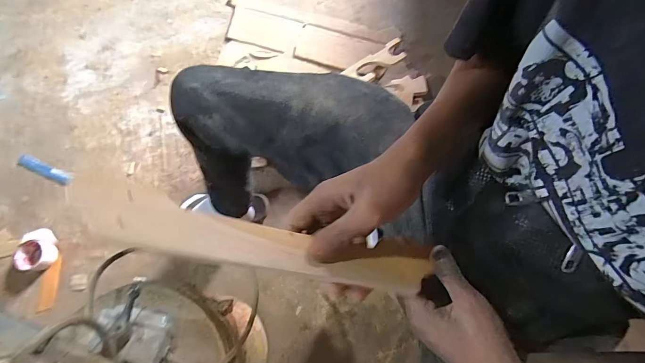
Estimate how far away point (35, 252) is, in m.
0.886
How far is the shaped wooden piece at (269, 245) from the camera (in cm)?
24.8
